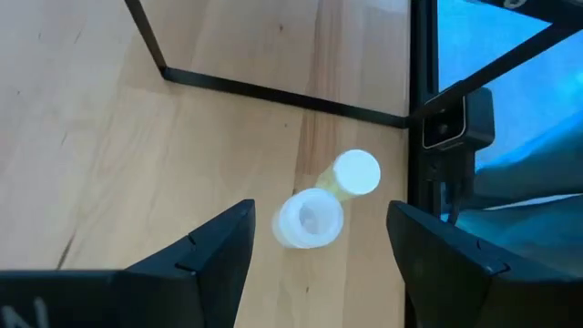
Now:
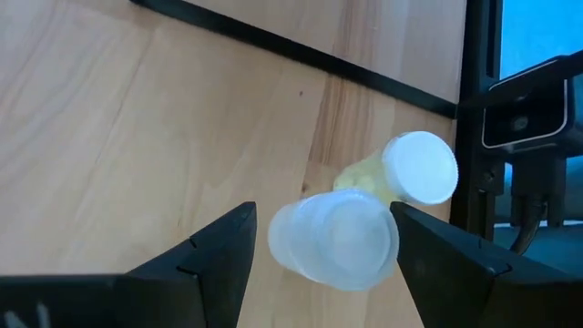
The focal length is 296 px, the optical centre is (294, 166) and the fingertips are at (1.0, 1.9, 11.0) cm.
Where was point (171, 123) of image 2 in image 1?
[200, 158]
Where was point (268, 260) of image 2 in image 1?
[272, 244]
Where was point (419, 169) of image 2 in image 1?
[354, 174]
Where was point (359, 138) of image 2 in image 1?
[331, 152]
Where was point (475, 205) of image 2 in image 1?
[424, 190]
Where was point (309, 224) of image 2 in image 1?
[289, 213]
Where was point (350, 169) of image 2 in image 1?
[321, 176]
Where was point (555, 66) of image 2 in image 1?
[457, 87]
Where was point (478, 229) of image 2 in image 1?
[428, 208]
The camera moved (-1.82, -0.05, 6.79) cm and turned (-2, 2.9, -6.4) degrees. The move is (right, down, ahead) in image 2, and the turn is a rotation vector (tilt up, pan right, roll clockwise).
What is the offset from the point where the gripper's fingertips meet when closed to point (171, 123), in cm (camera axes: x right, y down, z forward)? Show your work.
Same point in image 1: (200, 158)
Lens distortion: small, but there's too little parallax to triangulate reliably
Depth: about 14.5 cm
Right of the camera = (x - centre x) * depth / focal length = (171 - 294) * 14.5 / 296 = -6.0 cm
Down from the camera = (y - centre y) * depth / focal length = (123 - 166) * 14.5 / 296 = -2.1 cm
Offset = (right, down, depth) - fingertips = (-6.0, -2.1, 14.5) - (1.0, 1.9, 11.0) = (-7.0, -4.0, 3.5) cm
Between the fingers? no
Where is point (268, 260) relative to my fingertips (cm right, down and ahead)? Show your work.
Same point in image 1: (272, 244)
Lens distortion: small
With the camera's turn undone = (272, 244) rotated by (2, -2.9, 6.4) degrees = (249, 230)
Disparity in y = 230 - 260 = -30 px
Pixels from centre = 230 - 166 = 64 px
Depth = (focal length * move down - pixels from centre * move ahead) / disparity = (296 * (-0.05) - 64 * 6.79) / (-30) = (-14.8 - 434.56) / (-30) = -449.36 / (-30) = 15.0 cm
Right of the camera = (x - centre x) * depth / focal length = (268 - 294) * 15.0 / 296 = -1.3 cm
Down from the camera = (y - centre y) * depth / focal length = (260 - 166) * 15.0 / 296 = 4.8 cm
Offset = (right, down, depth) - fingertips = (-1.3, 4.8, 15.0) - (1.0, 1.9, 11.0) = (-2.3, 2.9, 4.0) cm
Between the fingers? no
